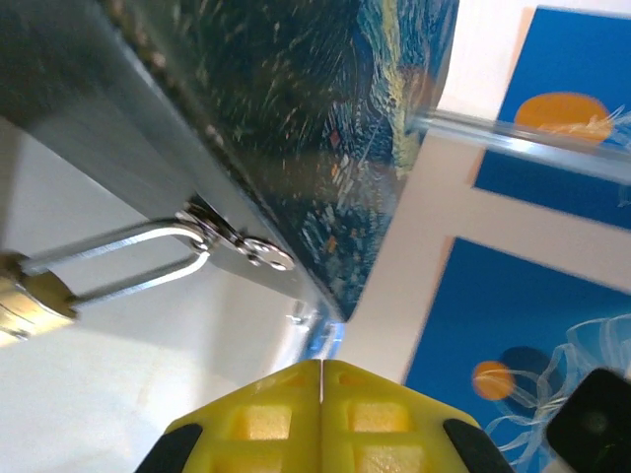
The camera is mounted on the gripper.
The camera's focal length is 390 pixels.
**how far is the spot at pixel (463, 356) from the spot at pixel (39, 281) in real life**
A string stretched from the spot at pixel (39, 281) to the spot at pixel (463, 356) would measure 0.680m.

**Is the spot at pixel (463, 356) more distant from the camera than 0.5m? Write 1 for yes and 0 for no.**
1

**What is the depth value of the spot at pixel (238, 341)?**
The distance from the camera to the spot at pixel (238, 341) is 0.296m.

